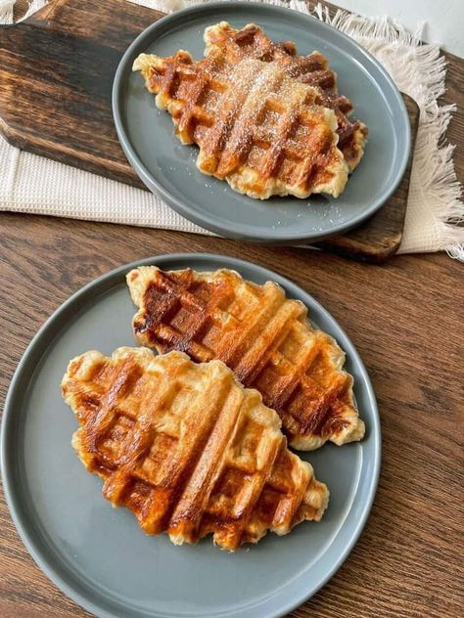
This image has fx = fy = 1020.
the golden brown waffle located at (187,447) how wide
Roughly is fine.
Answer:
I'd estimate 9 centimetres.
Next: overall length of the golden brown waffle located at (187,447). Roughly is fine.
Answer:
Maybe 15 centimetres.
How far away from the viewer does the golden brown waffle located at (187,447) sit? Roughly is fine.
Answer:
52 centimetres.
